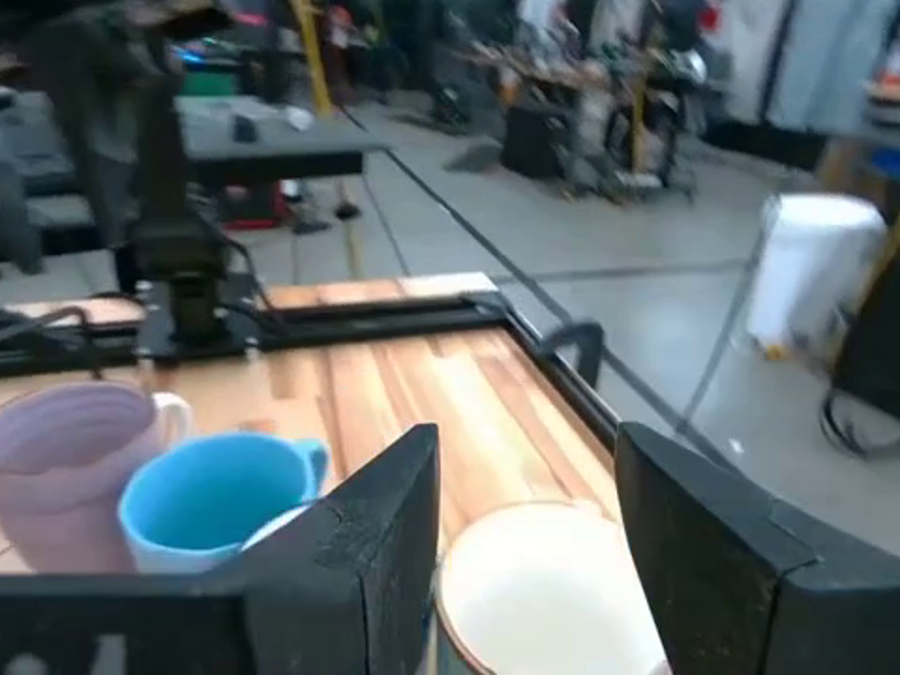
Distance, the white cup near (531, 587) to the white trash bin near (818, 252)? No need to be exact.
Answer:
105 inches
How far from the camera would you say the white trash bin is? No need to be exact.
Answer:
97 inches
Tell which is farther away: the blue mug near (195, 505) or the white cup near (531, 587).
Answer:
The blue mug
